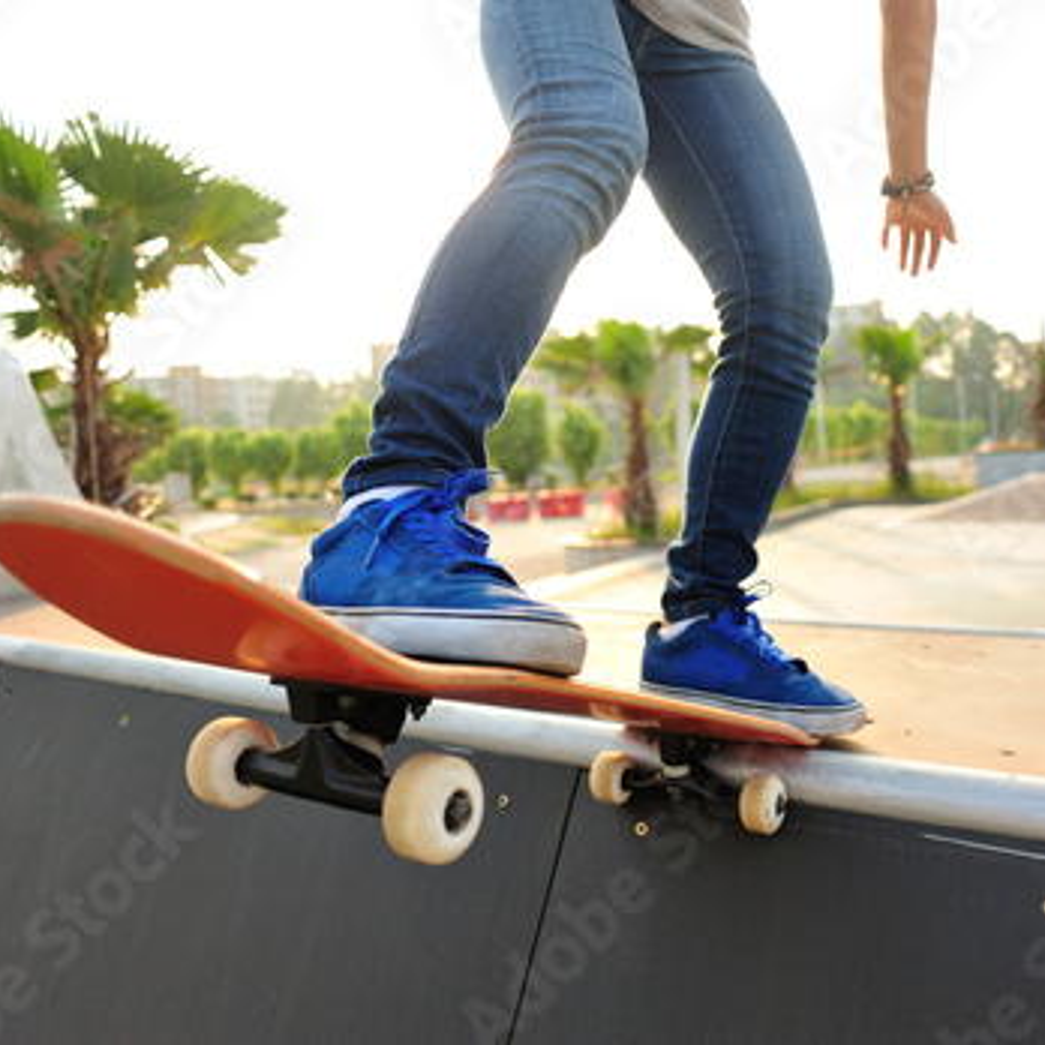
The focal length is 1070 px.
What's the overall length of the skateboard truck at (343, 770), in millimeters?
approximately 218 mm

please estimate depth for the blue sneaker at (436, 587)
(Unit: millimeters)
approximately 803 mm

What's the range from the camera to the skateboard truck at (343, 770), in millimeters?
approximately 798 mm

